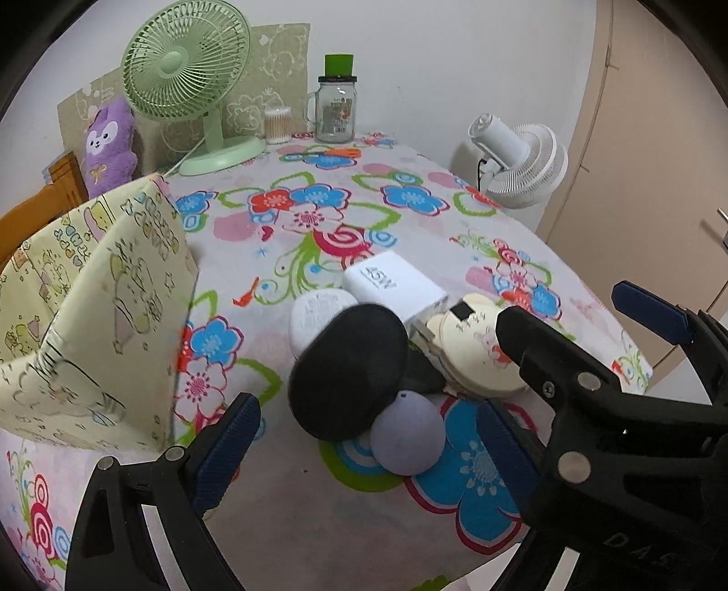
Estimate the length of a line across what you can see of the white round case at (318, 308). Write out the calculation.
Actual span ≈ 4.3 cm
Edge pixels: (289, 335), (340, 289)
Span in pixels = sqrt((340 - 289)^2 + (335 - 289)^2) = 69 px
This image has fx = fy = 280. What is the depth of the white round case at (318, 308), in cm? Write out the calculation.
Depth = focal length * actual span / span in pixels = 280 * 4.3 / 69 = 17.4 cm
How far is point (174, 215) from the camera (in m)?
0.154
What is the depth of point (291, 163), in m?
0.376
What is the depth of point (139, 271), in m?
0.110
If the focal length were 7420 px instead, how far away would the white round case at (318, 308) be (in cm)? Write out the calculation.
Depth = focal length * actual span / span in pixels = 7420 * 4.3 / 69 = 462.4 cm
